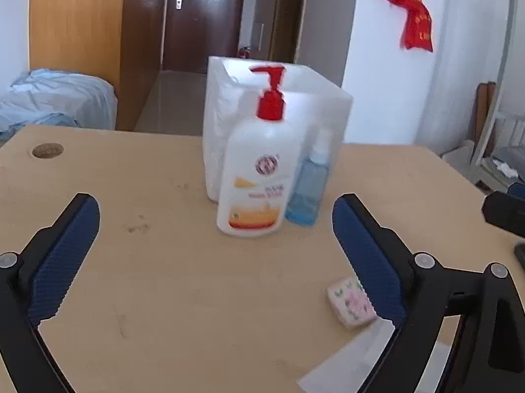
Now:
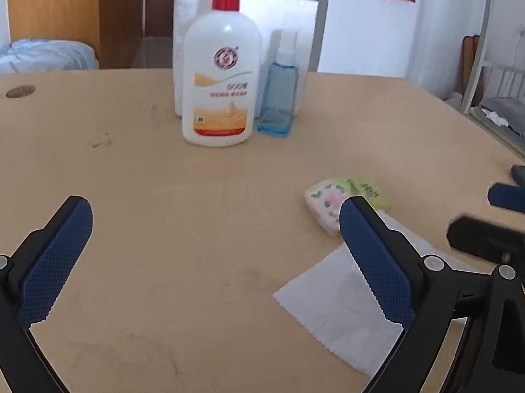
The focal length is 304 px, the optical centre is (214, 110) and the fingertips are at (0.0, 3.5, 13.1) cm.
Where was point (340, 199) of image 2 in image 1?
[358, 298]
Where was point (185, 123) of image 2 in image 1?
[220, 216]
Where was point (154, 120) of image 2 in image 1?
[186, 202]
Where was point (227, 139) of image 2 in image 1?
[259, 231]
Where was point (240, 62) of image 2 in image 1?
[279, 168]
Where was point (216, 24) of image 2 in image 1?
[259, 132]
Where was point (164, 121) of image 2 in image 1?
[197, 204]
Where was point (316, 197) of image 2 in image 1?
[338, 295]
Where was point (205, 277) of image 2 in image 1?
[241, 366]
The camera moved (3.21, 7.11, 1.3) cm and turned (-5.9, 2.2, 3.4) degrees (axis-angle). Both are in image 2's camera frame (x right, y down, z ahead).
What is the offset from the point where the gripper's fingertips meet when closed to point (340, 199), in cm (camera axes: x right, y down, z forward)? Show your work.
Same point in image 1: (358, 298)
Lens distortion: too large to triangulate
Estimated depth ≈ 23.6 cm
Right of the camera ≈ 10.7 cm
Down from the camera ≈ 7.5 cm
From the fingertips = (right, down, depth) − fingertips = (10.7, 7.5, 23.6) − (0.0, 3.5, 13.1) = (10.7, 4.0, 10.5) cm
Would closing now pinch that exact spot? no
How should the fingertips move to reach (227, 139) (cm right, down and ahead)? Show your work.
Same point in image 1: (259, 231)
Lens distortion: too large to triangulate
Estimated depth ≈ 33.2 cm
Right of the camera = (x − centre x) × depth ÷ focal length = (227 − 214) × 33.2 ÷ 304 = 1.4 cm
Down from the camera = (y − centre y) × depth ÷ focal length = (139 − 110) × 33.2 ÷ 304 = 3.2 cm
From the fingertips = (right, down, depth) − fingertips = (1.4, 3.2, 33.2) − (0.0, 3.5, 13.1) = (1.4, -0.3, 20.1) cm
Would closing now pinch that exact spot? no
